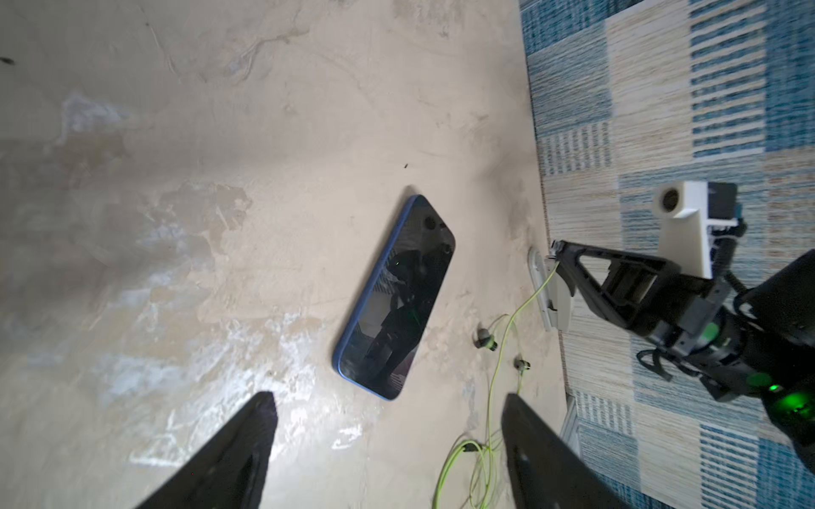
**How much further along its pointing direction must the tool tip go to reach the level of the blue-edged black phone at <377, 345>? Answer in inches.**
Around 3.5 in.

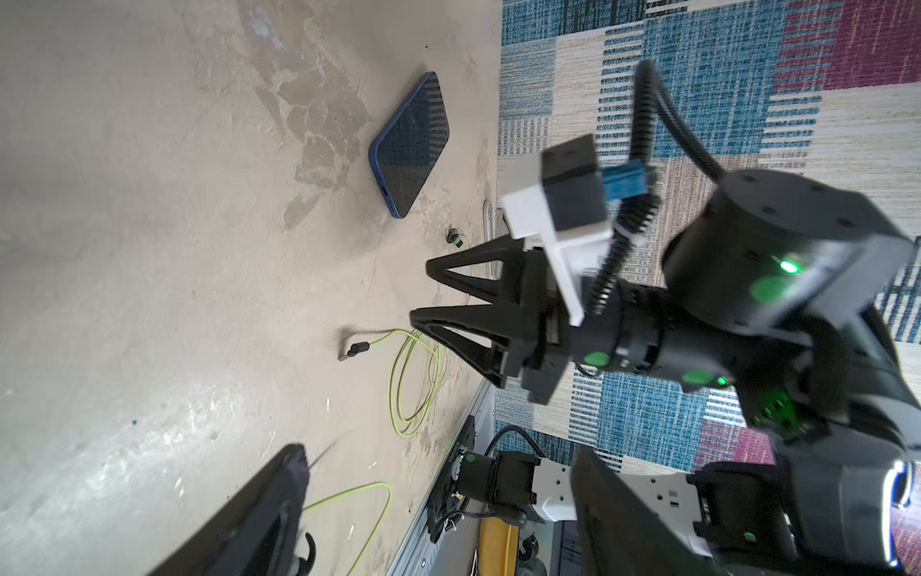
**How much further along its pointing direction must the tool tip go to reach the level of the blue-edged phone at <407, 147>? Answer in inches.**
Around 9.7 in.

